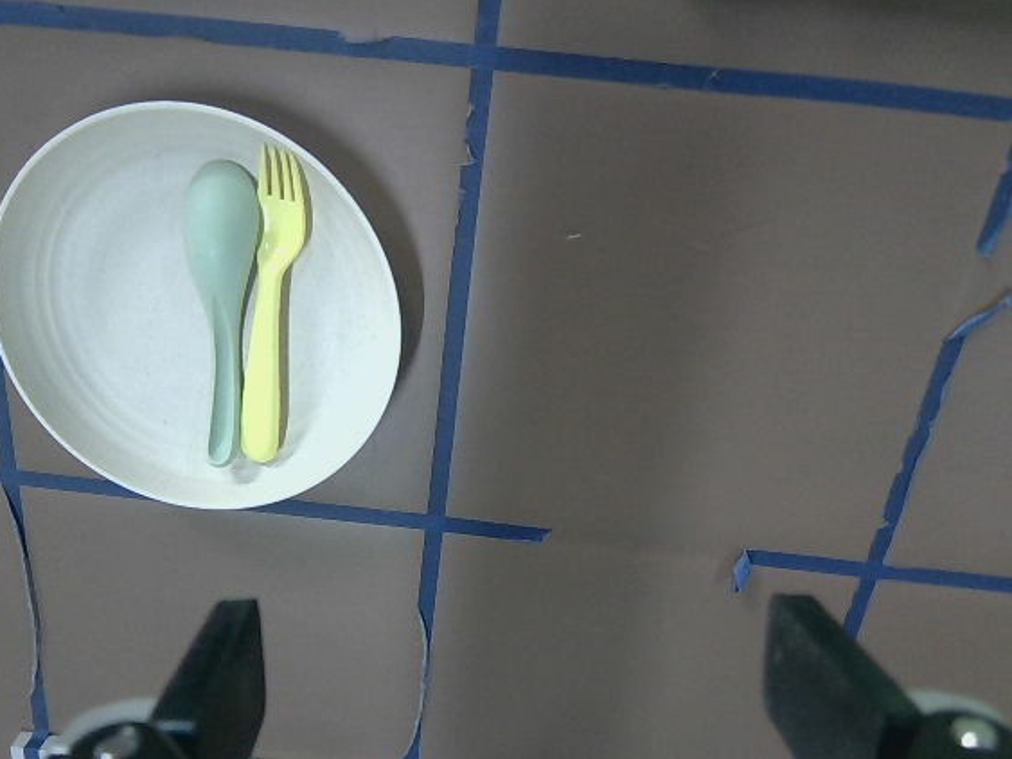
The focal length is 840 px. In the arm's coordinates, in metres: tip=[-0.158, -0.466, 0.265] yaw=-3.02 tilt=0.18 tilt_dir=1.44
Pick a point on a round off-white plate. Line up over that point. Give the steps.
Round off-white plate: at (96, 346)
Going straight down, the gripper lands at: (511, 285)
Gap right in the image ~ -0.209 m
Gap up in the image ~ -0.029 m
Image right, in the arm's axes = (cos(yaw), sin(yaw)) = (cos(-3.02), sin(-3.02)) = (-0.993, -0.121)
Image up, in the arm's axes = (-sin(yaw), cos(yaw)) = (0.121, -0.993)
Move = gap right * image right + gap up * image up = -0.209 * (-0.993, -0.121) + (-0.029) * (0.121, -0.993) = (0.204, 0.054) m
Target = tip + move = (-0.158, -0.466) + (0.204, 0.054) = (0.046, -0.412) m
Distance to move = sqrt(0.204**2 + 0.054**2) = 0.211 m
Lined up to begin with (within 0.02 m)? 0.211 >= 0.02, so no
